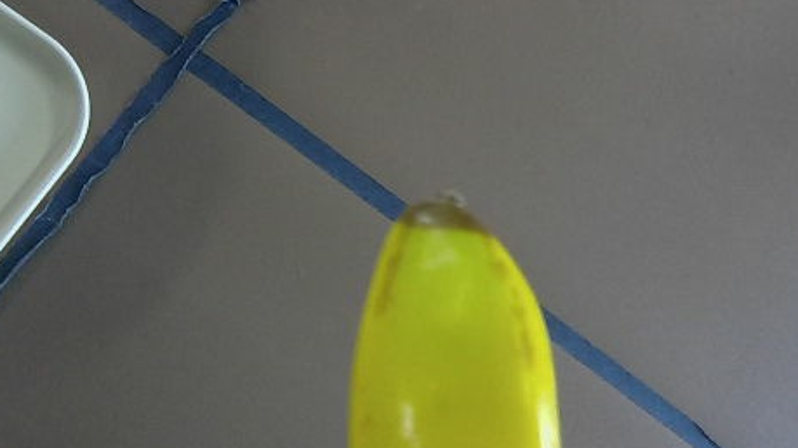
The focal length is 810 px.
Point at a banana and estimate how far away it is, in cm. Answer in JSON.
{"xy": [454, 429], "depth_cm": 13.9}
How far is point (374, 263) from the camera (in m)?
0.347
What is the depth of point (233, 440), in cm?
32.6
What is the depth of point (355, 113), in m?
0.351
